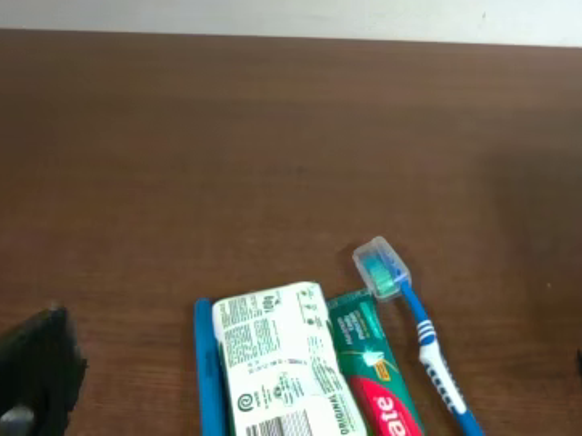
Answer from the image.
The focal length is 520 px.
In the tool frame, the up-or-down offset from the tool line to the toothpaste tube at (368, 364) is 5.1 inches down.
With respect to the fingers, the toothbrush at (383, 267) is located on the right.
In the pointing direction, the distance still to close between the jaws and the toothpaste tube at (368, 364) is 4.2 inches.
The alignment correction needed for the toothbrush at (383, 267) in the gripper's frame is 1.1 inches right and 4.9 inches down.
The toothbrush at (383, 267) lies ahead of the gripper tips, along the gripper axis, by 6.8 inches.
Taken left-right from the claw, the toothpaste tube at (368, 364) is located 0.6 inches right.
